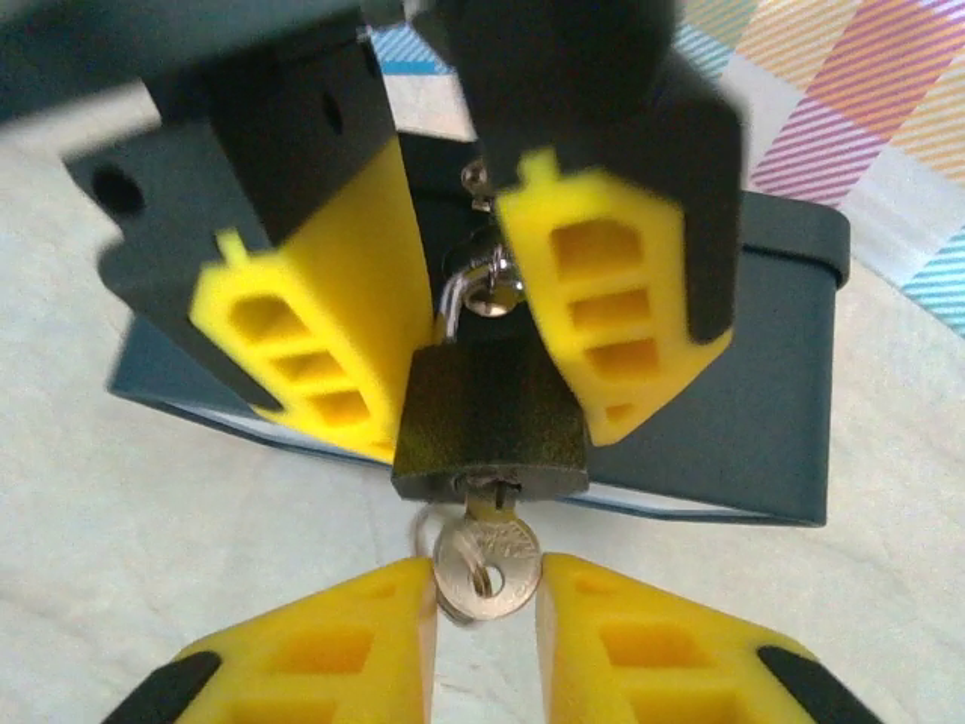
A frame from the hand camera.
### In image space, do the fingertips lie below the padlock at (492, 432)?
Yes.

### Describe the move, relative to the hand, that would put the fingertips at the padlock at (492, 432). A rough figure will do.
It's 0 cm to the right, 2 cm up and 1 cm forward.

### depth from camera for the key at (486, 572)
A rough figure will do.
The depth is 9 cm.

